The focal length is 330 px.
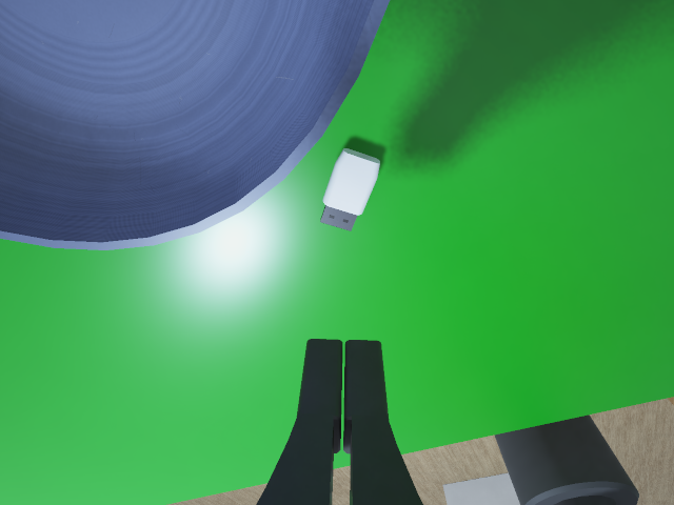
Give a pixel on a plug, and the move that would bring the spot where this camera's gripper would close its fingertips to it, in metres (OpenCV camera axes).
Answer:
(349, 188), offset (0.003, -0.057, 0.031)

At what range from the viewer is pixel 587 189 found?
0.456ft

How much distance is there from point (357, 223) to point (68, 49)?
11.8cm

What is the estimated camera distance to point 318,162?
13.3 cm

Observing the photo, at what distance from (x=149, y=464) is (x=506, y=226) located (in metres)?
0.333

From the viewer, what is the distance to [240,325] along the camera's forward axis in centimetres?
18.7

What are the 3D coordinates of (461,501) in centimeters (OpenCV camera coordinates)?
(78.5, 156.7, 209.3)

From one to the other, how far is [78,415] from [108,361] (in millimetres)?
77

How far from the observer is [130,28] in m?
0.105

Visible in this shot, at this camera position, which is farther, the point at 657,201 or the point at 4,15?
the point at 657,201

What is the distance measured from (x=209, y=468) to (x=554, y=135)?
34.1cm

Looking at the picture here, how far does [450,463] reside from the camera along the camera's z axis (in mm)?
2040

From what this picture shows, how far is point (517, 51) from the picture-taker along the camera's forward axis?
0.111m

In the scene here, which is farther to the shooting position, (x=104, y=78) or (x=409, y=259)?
(x=409, y=259)

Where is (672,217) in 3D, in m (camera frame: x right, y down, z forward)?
(0.147, -0.015, 0.146)

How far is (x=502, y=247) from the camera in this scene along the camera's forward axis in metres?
0.156

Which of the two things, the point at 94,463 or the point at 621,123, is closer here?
the point at 621,123

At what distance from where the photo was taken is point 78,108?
0.374 ft
